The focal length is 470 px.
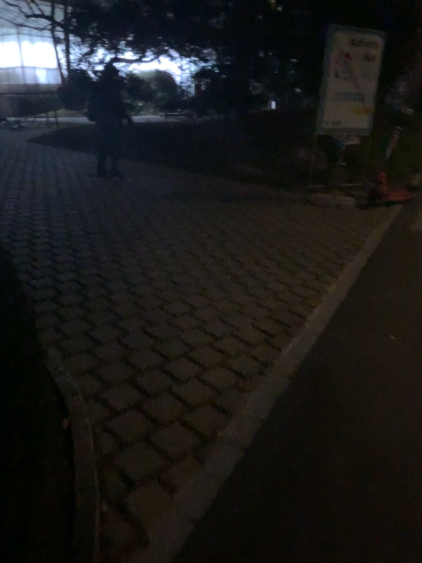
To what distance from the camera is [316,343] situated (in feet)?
9.69

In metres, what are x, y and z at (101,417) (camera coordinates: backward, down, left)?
(-2.14, 0.65, 0.50)

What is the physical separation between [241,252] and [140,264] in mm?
991

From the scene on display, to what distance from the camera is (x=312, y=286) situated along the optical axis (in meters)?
3.81

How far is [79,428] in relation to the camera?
6.51 feet

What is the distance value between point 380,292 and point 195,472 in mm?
2406

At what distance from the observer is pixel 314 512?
1.72m

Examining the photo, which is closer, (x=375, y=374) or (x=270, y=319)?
(x=375, y=374)

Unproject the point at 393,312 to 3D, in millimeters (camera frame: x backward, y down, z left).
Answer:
(-3363, 265, -1315)

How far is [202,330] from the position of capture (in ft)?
9.95

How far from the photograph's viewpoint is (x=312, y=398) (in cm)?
239

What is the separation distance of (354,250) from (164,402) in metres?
3.09

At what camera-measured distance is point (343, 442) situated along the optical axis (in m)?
2.08

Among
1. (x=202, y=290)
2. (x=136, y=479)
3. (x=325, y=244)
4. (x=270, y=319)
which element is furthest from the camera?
(x=325, y=244)

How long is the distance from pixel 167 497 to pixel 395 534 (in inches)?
32.6

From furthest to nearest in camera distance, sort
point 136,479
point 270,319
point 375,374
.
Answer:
point 270,319 → point 375,374 → point 136,479

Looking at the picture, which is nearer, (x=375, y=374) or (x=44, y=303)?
(x=375, y=374)

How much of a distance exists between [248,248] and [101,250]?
4.62 feet

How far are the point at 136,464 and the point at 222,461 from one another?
0.35m

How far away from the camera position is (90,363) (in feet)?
8.47

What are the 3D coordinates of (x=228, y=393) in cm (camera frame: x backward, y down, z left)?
(-241, 61, -10)

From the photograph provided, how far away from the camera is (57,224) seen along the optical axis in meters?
4.98
